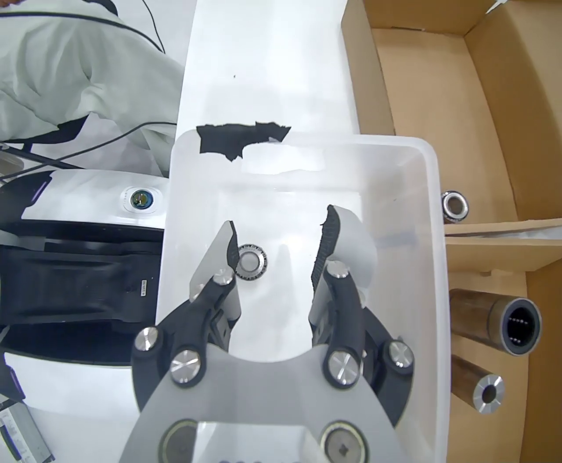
Query: Pick the farther one: the bin at [432, 175] or the bearing at [250, 261].
Result: bearing
Query: Checking: how far is point [97, 249] from my camera right now, in meters? Just the number.
Result: 0.556
Query: Calculate the distance from the bearing at [250, 261] to the bin at [432, 175]. (in meters) Just the number.
Result: 0.177
Query: Let me check the distance from point [97, 249] to point [497, 319]. (in meters) Just the number.
Result: 0.784
